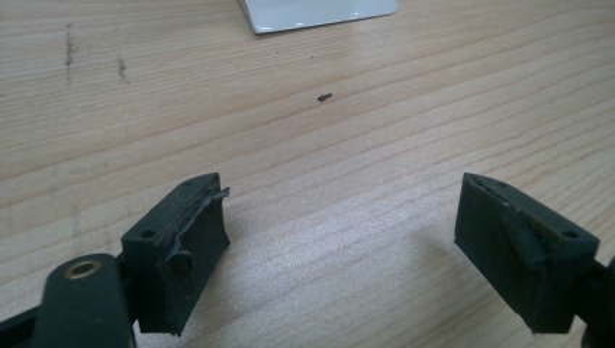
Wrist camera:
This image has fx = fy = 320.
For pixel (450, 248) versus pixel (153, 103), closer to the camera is pixel (450, 248).
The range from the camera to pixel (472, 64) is 158 millimetres.
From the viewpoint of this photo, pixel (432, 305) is 100 millimetres away.
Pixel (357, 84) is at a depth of 145 millimetres.
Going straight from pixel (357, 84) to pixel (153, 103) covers 90 millimetres.
